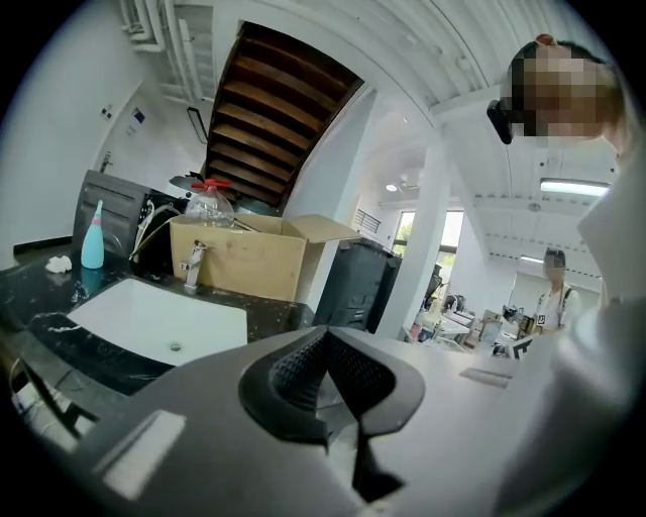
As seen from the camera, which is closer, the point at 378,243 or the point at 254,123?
the point at 378,243

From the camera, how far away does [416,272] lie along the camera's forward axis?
1.200m

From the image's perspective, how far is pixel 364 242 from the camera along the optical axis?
3.645ft

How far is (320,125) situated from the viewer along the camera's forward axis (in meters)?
1.382

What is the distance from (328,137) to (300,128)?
1.229 feet

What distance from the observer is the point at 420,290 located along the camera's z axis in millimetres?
1181

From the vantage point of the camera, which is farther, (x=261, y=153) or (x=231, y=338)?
(x=261, y=153)

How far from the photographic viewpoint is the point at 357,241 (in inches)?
43.83

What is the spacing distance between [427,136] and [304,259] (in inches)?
70.36

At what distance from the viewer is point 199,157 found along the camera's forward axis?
2.468 metres

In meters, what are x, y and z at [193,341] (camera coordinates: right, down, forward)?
(-0.285, 0.184, 0.244)

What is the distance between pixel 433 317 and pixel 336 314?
1.204 m

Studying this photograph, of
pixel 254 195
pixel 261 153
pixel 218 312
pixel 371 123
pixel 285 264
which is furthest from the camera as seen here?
pixel 254 195

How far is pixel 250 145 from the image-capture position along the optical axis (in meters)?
1.497

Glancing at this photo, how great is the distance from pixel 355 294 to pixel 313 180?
1.246 metres

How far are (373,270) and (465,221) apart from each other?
20.023 feet

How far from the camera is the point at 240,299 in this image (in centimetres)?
52.3

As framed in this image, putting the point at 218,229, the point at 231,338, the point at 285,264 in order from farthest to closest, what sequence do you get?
the point at 285,264 → the point at 218,229 → the point at 231,338

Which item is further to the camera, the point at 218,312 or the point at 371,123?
the point at 371,123

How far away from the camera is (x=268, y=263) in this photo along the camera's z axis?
57.7 centimetres

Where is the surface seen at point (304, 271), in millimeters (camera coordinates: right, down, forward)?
(-147, 100, 1085)

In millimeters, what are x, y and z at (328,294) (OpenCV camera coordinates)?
(29, 285, 1146)

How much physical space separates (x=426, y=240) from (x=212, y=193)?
1535mm
